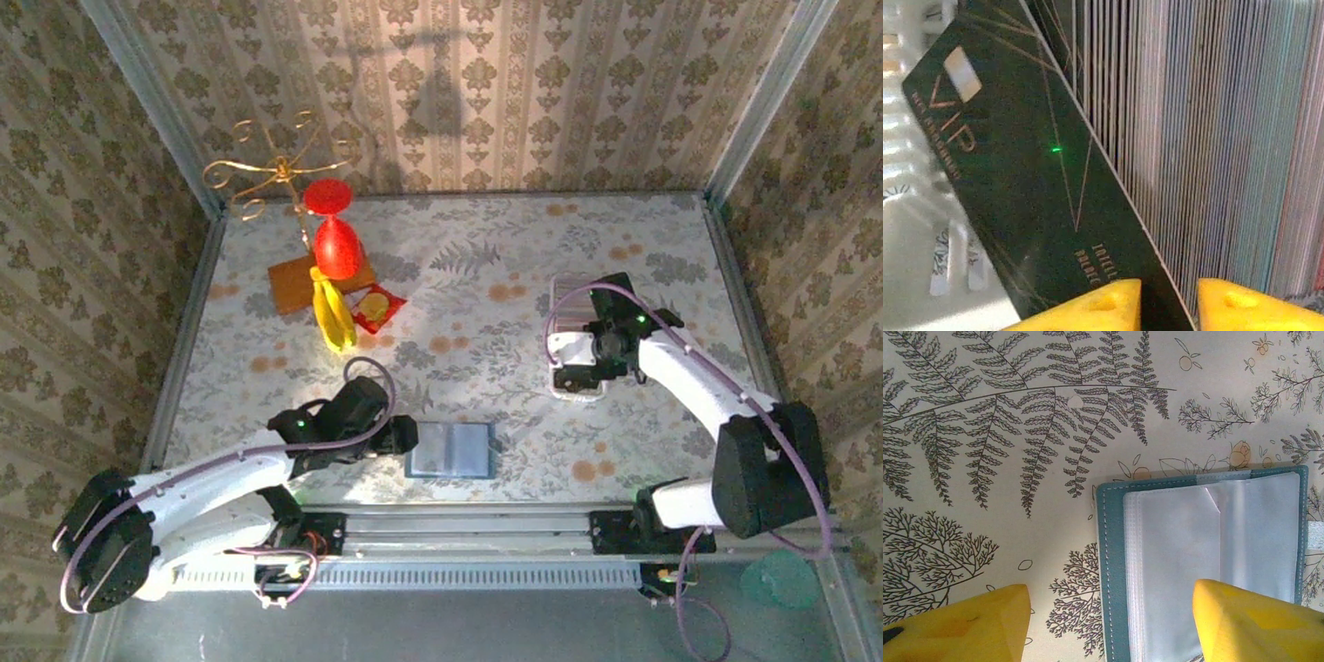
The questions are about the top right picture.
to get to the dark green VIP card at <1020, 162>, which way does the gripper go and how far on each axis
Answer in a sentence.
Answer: The hand-frame displacement from the fingertips to the dark green VIP card at <1020, 162> is 2.8 cm to the left, 3.0 cm up and 0.5 cm forward.
